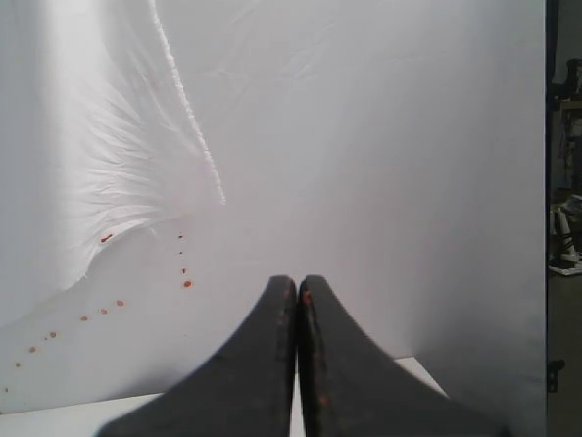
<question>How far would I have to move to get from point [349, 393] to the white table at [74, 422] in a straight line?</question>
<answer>60.8 centimeters</answer>
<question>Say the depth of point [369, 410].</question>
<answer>6.2 centimeters</answer>
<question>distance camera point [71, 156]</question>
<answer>49.2 centimeters</answer>
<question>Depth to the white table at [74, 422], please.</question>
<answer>57.5 centimeters</answer>
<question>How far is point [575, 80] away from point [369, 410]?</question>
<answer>414.3 centimeters</answer>
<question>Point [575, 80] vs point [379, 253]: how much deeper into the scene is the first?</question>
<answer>288.1 centimeters</answer>
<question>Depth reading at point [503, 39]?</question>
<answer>55.6 centimeters</answer>
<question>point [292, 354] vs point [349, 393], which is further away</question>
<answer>Point [292, 354]</answer>
